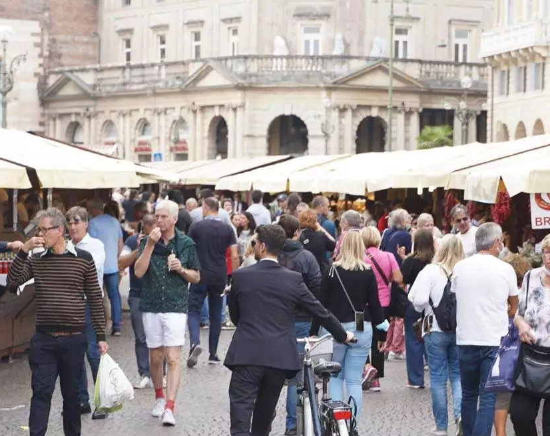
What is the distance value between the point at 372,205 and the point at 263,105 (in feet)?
126

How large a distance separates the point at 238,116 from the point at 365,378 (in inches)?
2263

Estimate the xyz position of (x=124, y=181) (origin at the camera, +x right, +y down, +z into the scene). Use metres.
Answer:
(-1.82, -0.45, 18.77)

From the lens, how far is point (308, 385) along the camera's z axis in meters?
9.36

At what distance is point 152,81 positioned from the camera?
75006 millimetres

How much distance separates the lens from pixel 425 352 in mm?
14434

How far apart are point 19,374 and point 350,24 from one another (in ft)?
200

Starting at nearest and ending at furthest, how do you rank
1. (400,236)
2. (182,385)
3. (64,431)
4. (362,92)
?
(64,431) < (182,385) < (400,236) < (362,92)

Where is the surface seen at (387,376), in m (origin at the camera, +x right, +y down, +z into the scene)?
(1.10, 1.55, 15.15)

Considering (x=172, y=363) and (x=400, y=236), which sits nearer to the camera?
(x=172, y=363)

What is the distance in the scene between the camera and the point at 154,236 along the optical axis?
1169cm

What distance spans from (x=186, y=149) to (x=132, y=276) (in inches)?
2321

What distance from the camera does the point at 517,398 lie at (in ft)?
31.6

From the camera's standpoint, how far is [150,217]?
1451 cm

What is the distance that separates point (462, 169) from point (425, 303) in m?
9.04

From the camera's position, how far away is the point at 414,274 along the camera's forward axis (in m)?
13.9

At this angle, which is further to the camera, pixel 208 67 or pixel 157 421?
pixel 208 67

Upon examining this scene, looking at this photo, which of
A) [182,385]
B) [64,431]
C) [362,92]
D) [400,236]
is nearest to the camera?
[64,431]

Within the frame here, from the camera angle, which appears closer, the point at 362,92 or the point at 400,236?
the point at 400,236

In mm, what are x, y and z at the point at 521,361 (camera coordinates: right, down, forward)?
(1521, 885, 9586)

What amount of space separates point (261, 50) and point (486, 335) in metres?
65.4

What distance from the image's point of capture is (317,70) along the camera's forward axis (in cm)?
7052

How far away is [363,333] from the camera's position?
1146cm
